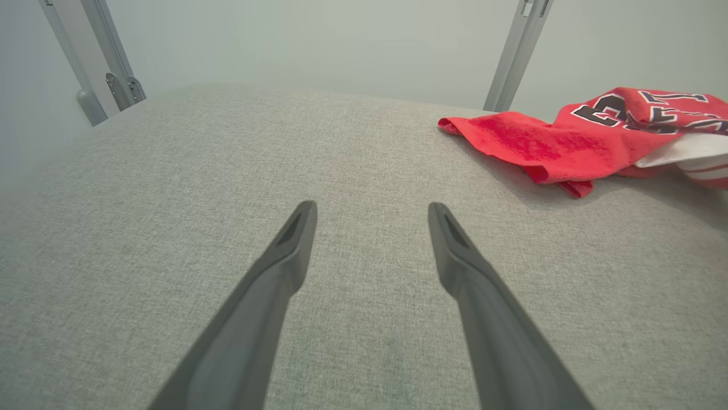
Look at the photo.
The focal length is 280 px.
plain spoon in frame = no
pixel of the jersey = (x=586, y=140)
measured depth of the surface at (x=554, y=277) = 185 millimetres
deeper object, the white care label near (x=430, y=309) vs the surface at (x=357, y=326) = not visible
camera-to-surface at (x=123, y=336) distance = 147 millimetres
